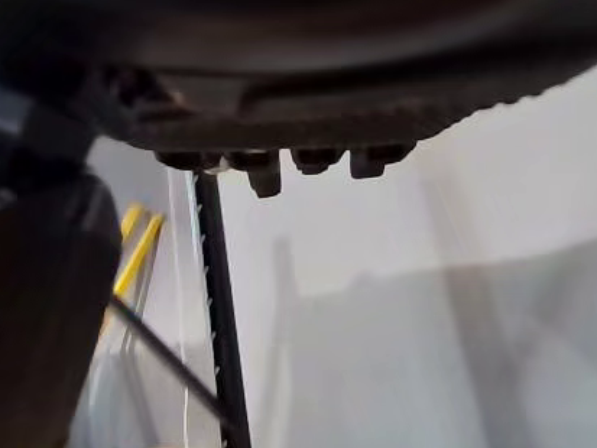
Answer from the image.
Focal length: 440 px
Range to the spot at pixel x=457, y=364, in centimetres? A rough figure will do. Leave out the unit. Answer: 67
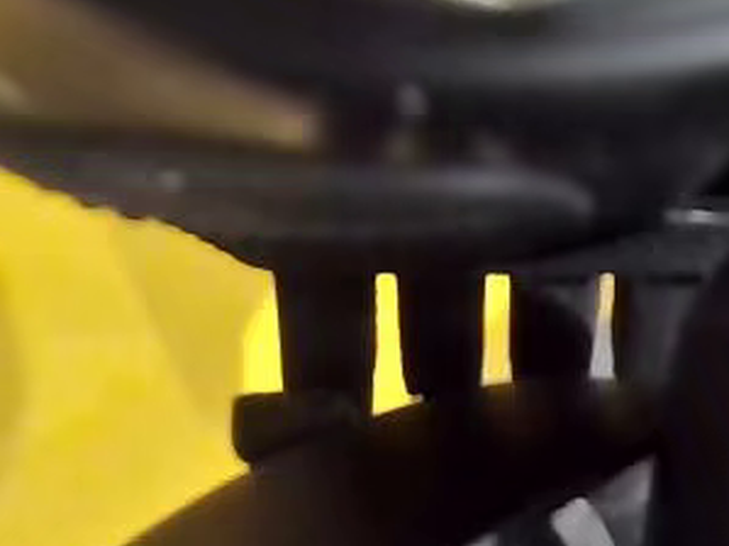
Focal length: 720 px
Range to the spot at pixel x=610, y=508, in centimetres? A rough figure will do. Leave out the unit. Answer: 7
